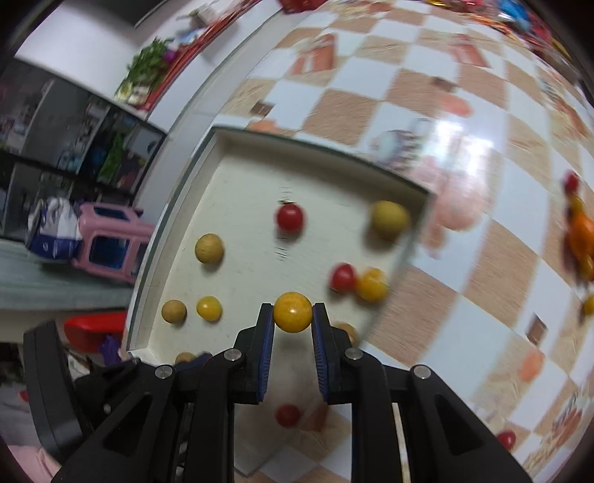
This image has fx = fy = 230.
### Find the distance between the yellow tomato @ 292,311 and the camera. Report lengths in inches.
4.4 inches.

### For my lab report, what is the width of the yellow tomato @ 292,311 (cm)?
2.0 centimetres.

